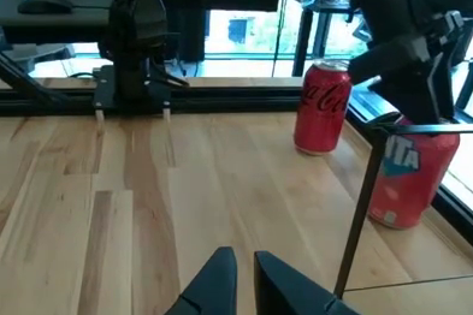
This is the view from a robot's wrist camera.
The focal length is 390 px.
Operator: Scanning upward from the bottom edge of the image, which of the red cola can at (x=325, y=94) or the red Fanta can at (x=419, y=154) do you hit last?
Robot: The red cola can
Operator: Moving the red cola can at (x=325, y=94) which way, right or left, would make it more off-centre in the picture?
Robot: Right
